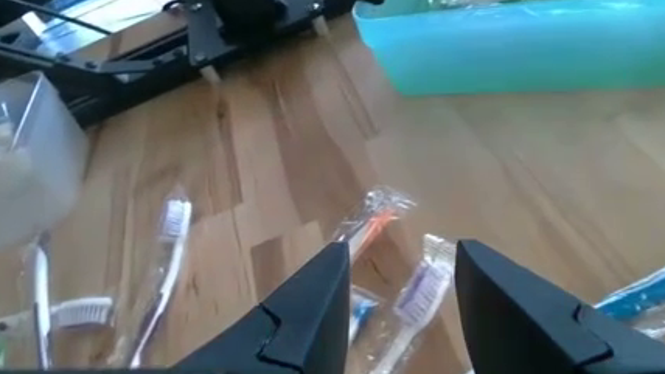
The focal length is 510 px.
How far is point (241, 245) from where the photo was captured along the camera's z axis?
31.2cm

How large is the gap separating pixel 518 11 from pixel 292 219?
0.177 metres

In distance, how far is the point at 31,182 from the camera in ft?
1.197

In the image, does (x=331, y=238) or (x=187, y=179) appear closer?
(x=331, y=238)

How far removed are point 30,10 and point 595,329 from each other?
737 mm

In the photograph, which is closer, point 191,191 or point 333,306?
point 333,306

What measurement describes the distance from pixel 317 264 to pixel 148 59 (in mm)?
455

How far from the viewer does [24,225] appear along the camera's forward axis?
1.263 feet

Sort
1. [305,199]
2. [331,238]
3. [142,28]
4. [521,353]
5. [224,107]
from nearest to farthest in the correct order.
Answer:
[521,353]
[331,238]
[305,199]
[224,107]
[142,28]

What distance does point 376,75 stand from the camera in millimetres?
378

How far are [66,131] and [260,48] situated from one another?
0.173m

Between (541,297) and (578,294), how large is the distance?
0.168 metres

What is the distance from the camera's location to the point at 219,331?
276 mm

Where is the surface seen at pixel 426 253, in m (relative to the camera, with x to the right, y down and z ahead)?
(0.049, 0.034, 0.258)

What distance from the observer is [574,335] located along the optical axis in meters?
0.063

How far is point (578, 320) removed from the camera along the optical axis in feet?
0.220

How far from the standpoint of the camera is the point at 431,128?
321mm

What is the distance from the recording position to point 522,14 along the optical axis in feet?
0.878

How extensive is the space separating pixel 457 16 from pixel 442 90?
0.063 m

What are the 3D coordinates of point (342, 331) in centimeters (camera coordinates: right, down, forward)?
(0.2, 2.5, 9.0)

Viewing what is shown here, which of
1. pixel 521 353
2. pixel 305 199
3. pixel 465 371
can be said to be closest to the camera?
pixel 521 353

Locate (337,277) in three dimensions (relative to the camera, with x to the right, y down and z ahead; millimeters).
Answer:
(1, 15, 86)

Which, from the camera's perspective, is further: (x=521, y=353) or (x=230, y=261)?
(x=230, y=261)
